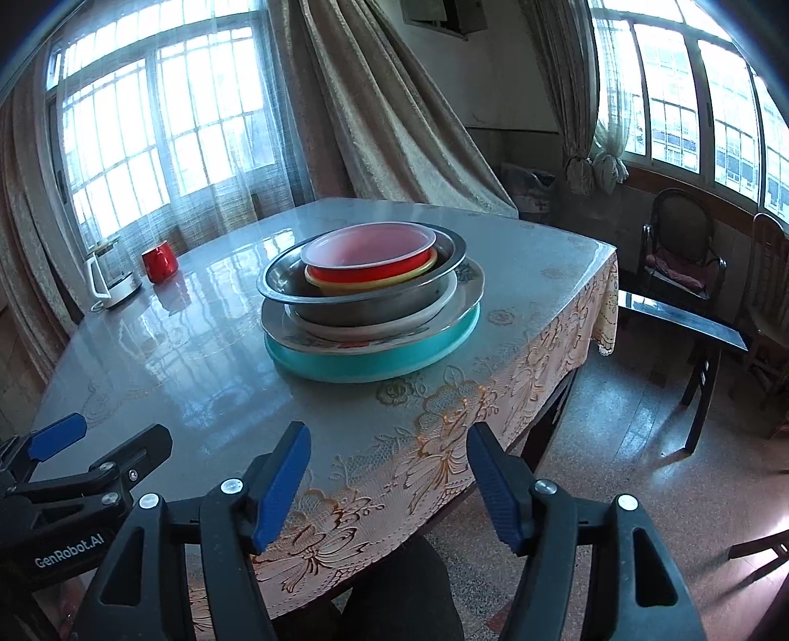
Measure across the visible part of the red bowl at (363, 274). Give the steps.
True size ≈ 8.9 cm
Opposite edges: (313, 277), (427, 261)
Size in the image = √((427 − 313)² + (277 − 261)²) = 115 px
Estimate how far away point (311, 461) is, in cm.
17.2
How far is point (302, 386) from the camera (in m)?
0.227
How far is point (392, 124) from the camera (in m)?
0.957
